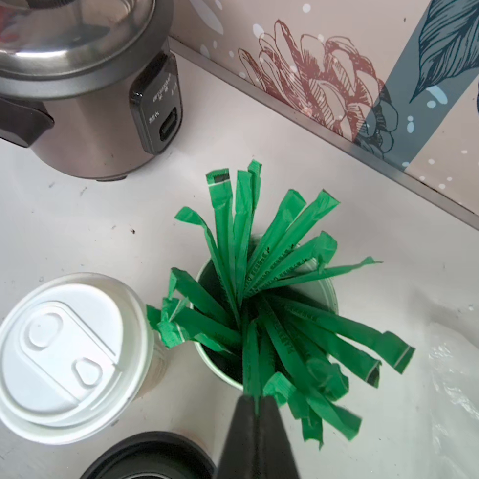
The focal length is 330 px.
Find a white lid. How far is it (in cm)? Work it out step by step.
Position in the image: (74, 341)
Opposite edges: (35, 289), (103, 427)
Span in the image = sqrt((103 - 35)^2 + (427 - 289)^2) = 154 px
Real span: about 8.4 cm
Depth = focal length * real span / span in the image = 330 * 8.4 / 154 = 18.0 cm
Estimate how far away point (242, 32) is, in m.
0.486
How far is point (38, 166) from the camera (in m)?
0.424
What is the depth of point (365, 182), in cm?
46.7
